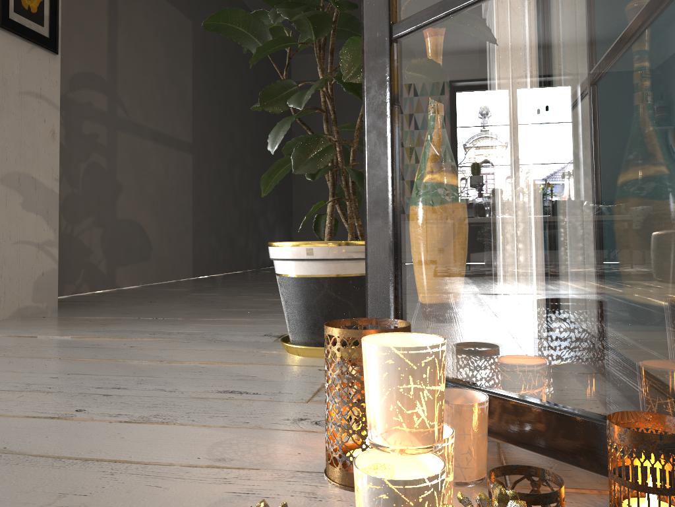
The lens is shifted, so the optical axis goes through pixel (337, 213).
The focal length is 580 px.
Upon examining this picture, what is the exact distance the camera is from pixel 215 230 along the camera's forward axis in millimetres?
5579

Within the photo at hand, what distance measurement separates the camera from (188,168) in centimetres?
504

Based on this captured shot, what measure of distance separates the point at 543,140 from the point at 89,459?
2.46ft

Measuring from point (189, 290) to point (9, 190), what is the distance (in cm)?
149

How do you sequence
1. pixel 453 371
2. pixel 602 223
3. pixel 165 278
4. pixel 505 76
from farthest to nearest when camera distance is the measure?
pixel 165 278
pixel 453 371
pixel 505 76
pixel 602 223

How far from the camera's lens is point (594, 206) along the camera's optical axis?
71 cm

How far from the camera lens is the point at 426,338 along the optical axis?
59cm

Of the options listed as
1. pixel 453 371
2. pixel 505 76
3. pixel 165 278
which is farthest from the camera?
pixel 165 278

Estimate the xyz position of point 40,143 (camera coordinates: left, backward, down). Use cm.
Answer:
(132, -259, -31)

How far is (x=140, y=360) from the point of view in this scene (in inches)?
58.2

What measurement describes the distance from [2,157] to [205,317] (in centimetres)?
106

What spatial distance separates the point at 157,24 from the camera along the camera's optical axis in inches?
180

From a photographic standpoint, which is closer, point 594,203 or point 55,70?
point 594,203

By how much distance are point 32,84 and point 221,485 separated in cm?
238

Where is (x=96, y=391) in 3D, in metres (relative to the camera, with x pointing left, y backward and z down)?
(0.48, -1.17, 0.36)

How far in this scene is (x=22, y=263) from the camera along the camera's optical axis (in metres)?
2.47

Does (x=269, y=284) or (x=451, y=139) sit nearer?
(x=451, y=139)

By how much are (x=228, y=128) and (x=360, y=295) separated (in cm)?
476

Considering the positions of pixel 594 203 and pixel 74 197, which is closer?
pixel 594 203

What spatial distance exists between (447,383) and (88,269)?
3229 mm

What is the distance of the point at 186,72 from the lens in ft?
16.6

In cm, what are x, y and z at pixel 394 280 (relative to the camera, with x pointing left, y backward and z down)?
(-10, -101, 12)

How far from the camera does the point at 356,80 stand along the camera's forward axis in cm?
125
